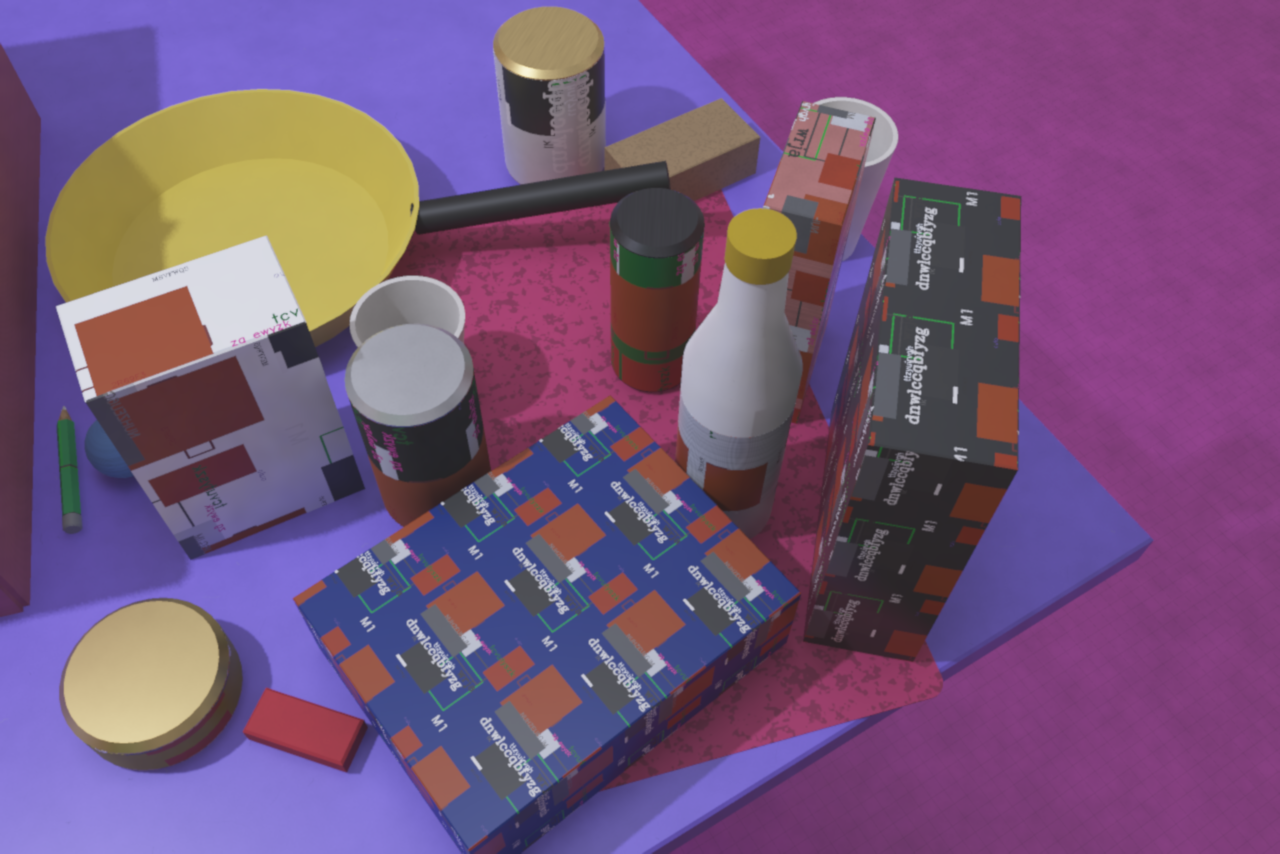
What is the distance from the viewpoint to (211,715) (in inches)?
23.12

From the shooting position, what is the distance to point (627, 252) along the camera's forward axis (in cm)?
63.2

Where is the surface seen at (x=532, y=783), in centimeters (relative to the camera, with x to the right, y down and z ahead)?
(-5.0, 16.5, 53.1)

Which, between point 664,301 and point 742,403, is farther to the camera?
point 664,301

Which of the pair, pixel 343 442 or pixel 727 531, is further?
pixel 343 442

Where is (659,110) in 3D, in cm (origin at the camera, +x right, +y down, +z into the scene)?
(1.5, -24.4, 88.6)

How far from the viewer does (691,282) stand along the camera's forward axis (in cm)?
65.8

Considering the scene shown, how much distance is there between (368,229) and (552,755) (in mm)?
423

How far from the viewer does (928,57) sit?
226.0cm

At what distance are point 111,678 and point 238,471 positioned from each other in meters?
0.122

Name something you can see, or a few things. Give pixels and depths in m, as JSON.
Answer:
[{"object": "box", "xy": [548, 627], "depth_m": 0.575}]

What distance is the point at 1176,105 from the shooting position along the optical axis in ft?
7.192

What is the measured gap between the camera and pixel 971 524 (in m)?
0.509

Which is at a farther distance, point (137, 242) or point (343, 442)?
point (137, 242)

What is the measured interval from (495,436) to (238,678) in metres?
0.206

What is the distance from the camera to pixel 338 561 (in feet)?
2.185

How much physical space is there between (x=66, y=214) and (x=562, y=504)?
411 mm

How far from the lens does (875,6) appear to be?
7.700 ft
